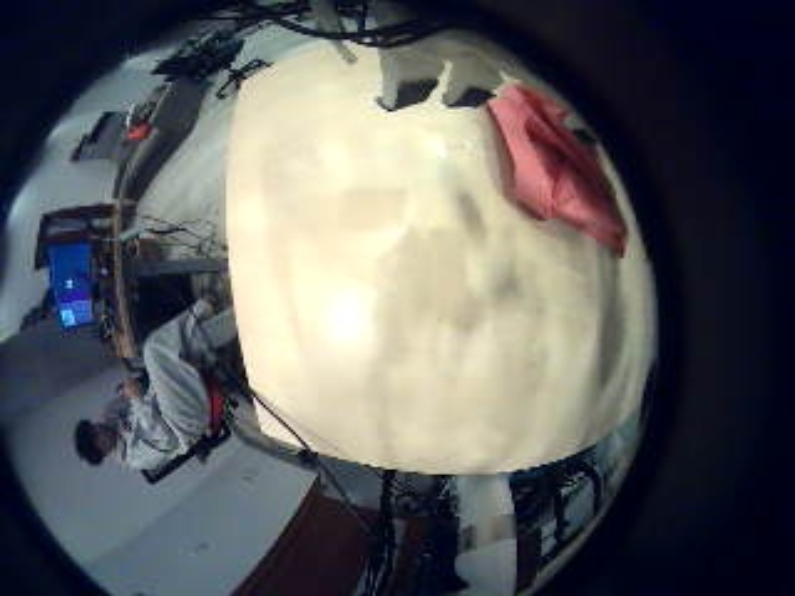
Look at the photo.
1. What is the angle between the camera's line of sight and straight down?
5 degrees
